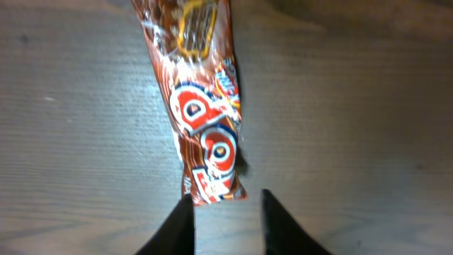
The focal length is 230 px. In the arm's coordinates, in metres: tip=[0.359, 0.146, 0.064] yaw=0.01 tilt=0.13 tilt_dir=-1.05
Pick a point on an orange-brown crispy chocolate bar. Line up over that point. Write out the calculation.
Orange-brown crispy chocolate bar: at (186, 25)
Spot straight below the gripper: (220, 151)
Error right in the picture ≈ -0.014 m
Error up in the picture ≈ 0.064 m
Picture right, in the arm's axes = (cos(yaw), sin(yaw)) = (cos(0.01), sin(0.01)) = (1.000, 0.010)
Picture up, in the arm's axes = (-sin(yaw), cos(yaw)) = (-0.010, 1.000)
Move = error right × picture right + error up × picture up = -0.014 × (1.000, 0.010) + 0.064 × (-0.010, 1.000) = (-0.015, 0.064) m
Goal = tip + move = (0.359, 0.146) + (-0.015, 0.064) = (0.344, 0.210) m
Length of the move = √((-0.015)² + 0.064²) = 0.066 m
Lined up to begin with (within 0.02 m)? 0.066 ≥ 0.02, so no
